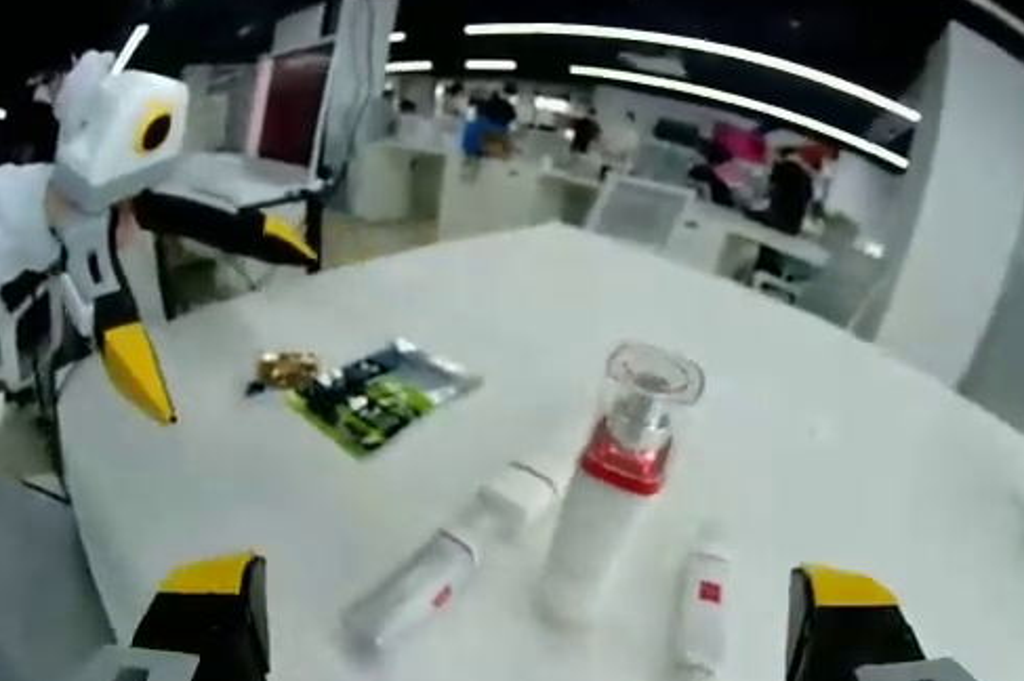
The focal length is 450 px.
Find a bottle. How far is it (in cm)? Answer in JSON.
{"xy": [654, 383], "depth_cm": 16.4}
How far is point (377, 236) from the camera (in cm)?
306.9
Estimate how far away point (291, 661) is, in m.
0.173
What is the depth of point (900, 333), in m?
1.977
